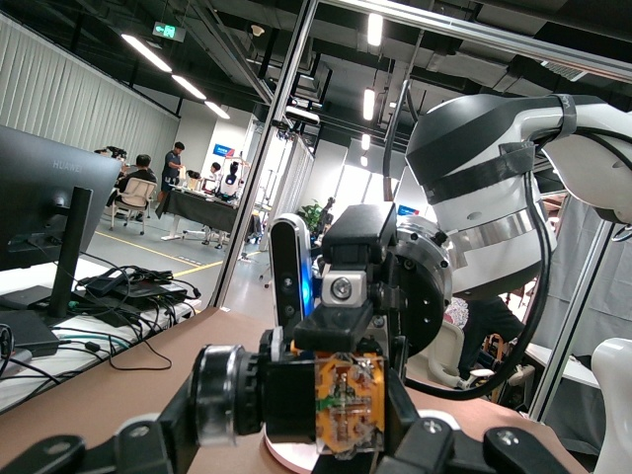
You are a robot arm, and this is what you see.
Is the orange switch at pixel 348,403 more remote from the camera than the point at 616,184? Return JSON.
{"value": false}

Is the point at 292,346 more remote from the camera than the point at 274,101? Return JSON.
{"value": false}

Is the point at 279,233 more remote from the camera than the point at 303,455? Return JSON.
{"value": false}

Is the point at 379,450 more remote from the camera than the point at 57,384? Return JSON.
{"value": false}

